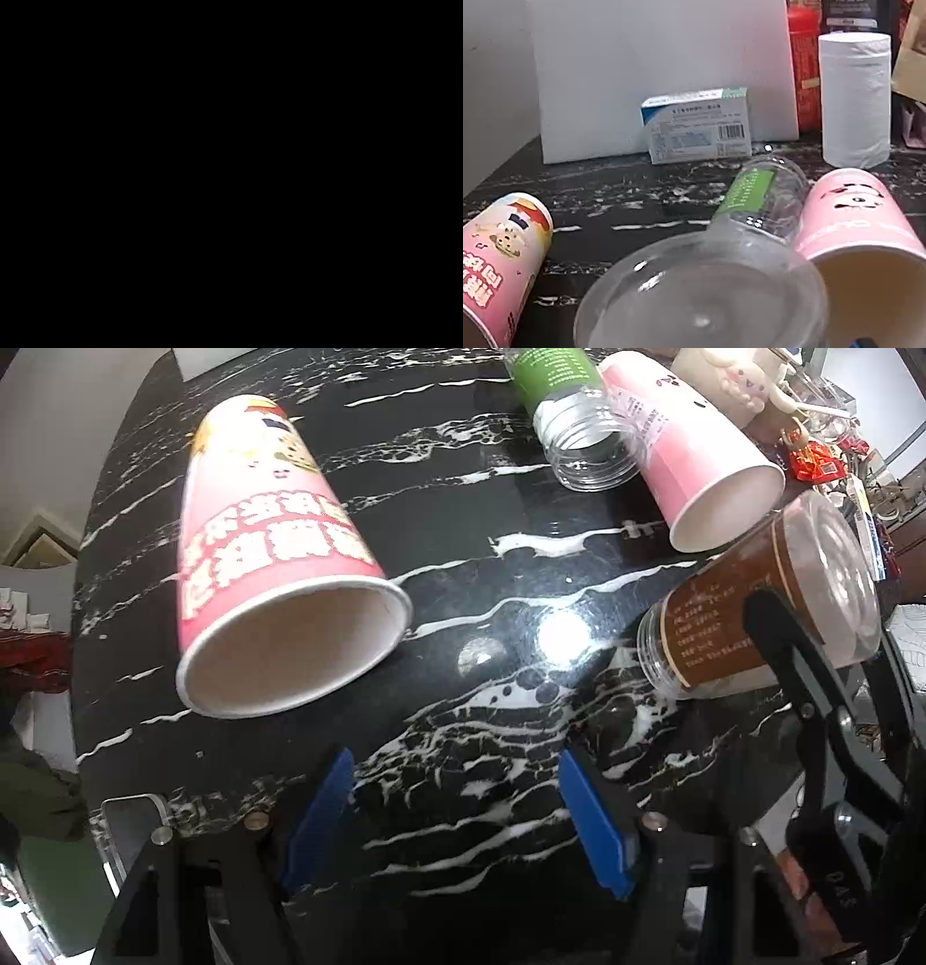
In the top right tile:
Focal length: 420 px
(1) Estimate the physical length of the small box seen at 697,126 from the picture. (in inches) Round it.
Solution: 5 inches
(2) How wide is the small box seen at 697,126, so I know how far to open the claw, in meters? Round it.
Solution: 0.08 meters
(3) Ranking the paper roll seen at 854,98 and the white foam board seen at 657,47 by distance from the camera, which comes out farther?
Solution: The white foam board
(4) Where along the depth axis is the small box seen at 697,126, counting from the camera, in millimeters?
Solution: 456 millimeters
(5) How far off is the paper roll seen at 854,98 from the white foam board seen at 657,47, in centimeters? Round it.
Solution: 24 centimeters
